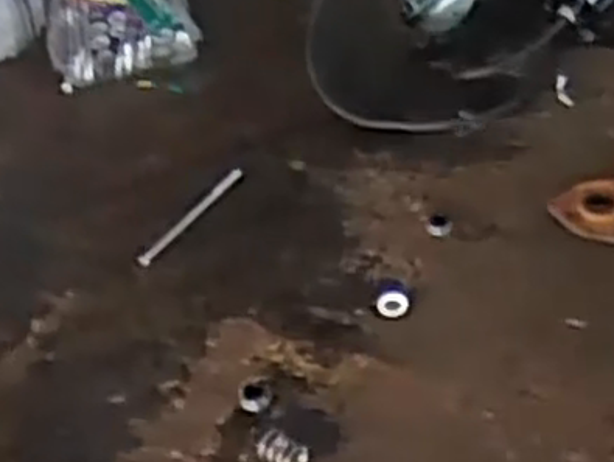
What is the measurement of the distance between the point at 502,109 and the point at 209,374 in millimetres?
361

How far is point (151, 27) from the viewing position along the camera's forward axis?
1081 mm

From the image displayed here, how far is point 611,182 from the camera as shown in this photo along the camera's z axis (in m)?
0.828

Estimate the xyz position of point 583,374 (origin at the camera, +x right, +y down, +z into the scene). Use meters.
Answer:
(0.184, 0.095, 0.704)

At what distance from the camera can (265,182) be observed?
3.015 ft

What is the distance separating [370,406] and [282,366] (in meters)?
0.073

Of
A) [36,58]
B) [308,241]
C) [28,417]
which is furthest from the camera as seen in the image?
[36,58]

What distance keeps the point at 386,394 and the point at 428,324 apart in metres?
0.069

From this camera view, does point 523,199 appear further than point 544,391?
Yes

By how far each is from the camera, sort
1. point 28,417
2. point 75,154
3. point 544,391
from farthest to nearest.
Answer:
point 75,154 > point 28,417 > point 544,391

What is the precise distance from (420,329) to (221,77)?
41.0 centimetres

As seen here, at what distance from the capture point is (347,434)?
2.337 ft

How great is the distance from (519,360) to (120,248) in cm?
34.4

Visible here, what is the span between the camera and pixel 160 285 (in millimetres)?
844

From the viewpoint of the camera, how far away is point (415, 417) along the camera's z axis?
28.03 inches

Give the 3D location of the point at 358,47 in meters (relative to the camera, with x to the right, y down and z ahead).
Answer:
(0.047, -0.169, 0.973)

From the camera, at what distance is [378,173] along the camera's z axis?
90.0 centimetres

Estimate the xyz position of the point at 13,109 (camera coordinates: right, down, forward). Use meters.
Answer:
(-0.284, -0.118, 1.052)

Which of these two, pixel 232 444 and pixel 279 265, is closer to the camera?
pixel 232 444

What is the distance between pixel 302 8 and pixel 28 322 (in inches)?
19.16

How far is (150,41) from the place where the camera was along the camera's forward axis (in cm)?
106.7

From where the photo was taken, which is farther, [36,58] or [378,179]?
[36,58]

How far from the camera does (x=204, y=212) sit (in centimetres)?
89.0
